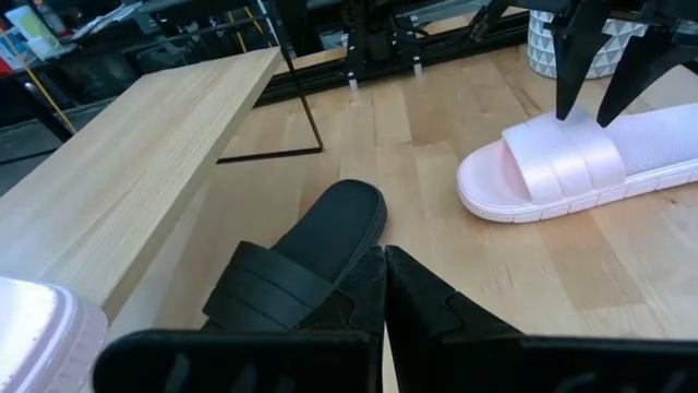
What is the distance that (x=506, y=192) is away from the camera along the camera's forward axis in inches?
12.81

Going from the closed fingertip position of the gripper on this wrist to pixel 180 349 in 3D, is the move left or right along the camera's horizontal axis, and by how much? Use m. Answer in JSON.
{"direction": "left", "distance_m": 0.027}

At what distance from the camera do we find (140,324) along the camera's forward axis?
0.358 metres

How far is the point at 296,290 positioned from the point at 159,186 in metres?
0.125

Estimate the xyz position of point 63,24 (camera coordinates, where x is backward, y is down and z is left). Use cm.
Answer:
(-199.7, -100.1, 164.6)

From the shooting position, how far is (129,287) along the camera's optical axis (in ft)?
0.648

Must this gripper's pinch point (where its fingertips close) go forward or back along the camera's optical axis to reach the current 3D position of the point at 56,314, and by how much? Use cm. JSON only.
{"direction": "forward", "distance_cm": 4.9}

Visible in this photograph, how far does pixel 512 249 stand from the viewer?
0.309 m

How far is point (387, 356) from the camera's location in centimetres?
27.4

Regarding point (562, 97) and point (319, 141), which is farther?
point (319, 141)

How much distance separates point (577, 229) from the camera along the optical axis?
12.01 inches

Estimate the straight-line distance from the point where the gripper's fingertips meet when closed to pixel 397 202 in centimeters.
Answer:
28.0

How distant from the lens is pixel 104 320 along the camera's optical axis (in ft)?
0.588

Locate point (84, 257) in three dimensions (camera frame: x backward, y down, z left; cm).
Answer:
(-21.4, 3.5, 16.4)

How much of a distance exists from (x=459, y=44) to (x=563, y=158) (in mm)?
342

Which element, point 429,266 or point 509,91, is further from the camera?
point 509,91

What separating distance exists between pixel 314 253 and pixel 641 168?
0.981 ft

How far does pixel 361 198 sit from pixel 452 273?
4.47 inches

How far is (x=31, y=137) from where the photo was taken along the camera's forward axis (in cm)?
324.0

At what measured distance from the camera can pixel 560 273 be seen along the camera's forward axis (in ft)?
0.925

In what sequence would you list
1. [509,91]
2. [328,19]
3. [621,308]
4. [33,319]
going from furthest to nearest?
[328,19] > [509,91] > [621,308] > [33,319]

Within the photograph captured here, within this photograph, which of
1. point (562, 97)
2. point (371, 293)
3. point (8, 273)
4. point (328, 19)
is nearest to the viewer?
point (371, 293)

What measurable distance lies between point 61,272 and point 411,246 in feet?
0.873

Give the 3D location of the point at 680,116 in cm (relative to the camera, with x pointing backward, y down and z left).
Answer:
(-33.2, -7.9, -31.1)

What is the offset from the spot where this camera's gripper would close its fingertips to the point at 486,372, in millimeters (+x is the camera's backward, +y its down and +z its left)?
(67, 2, -6)

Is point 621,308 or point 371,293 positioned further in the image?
point 621,308

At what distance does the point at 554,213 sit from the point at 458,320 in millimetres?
301
